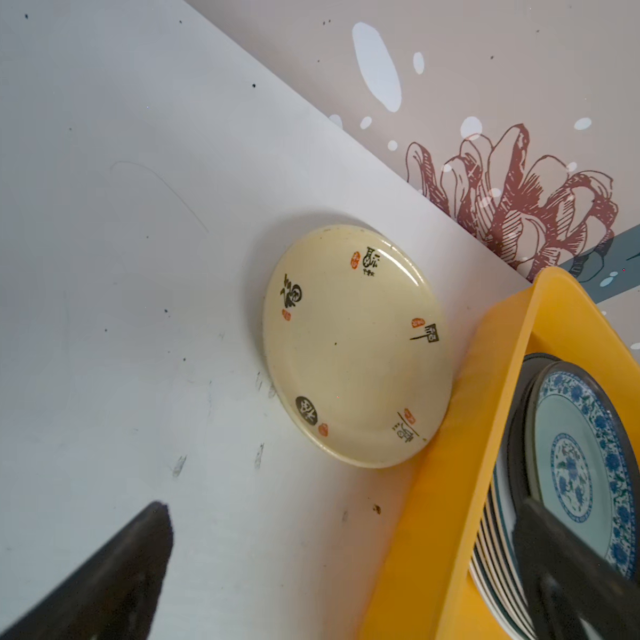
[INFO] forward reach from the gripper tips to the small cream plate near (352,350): 15 cm.
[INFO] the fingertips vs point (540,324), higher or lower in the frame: Lower.
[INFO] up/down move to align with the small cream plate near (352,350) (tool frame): 4 cm down.
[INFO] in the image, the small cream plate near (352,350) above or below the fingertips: Above.
